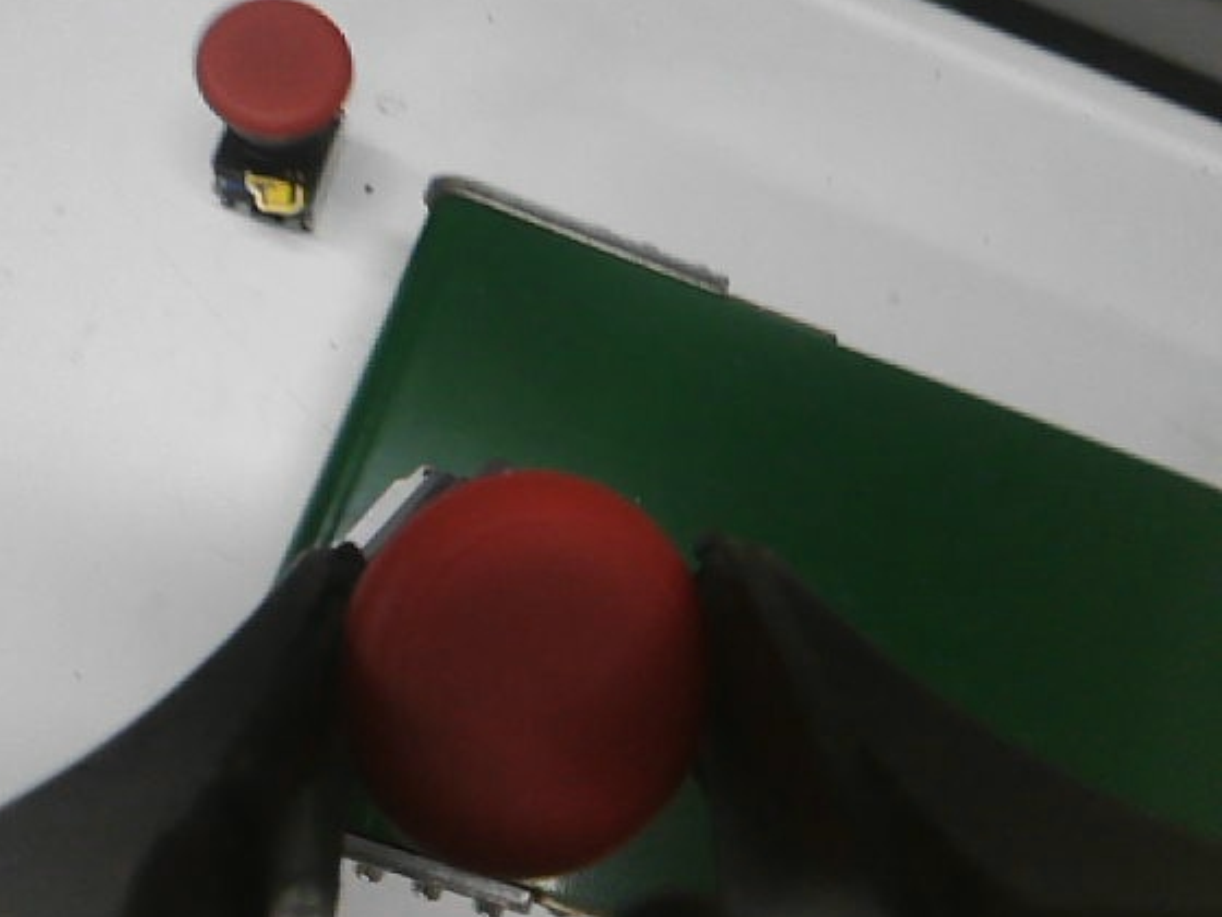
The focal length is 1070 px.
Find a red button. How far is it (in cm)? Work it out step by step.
Location: (524, 693)
Edges: (522, 470), (522, 878)
Apparent size = 878 - 470 = 408 px
Physical size ≈ 3.9 cm
Depth = focal length * physical size / apparent size = 1070 * 3.9 / 408 = 10.2 cm
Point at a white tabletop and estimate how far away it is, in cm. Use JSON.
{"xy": [20, 466], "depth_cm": 30.3}
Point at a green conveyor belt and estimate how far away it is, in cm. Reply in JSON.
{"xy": [873, 533], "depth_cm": 27.3}
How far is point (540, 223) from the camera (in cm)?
27.3
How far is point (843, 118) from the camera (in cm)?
37.7
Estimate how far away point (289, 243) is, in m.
0.331
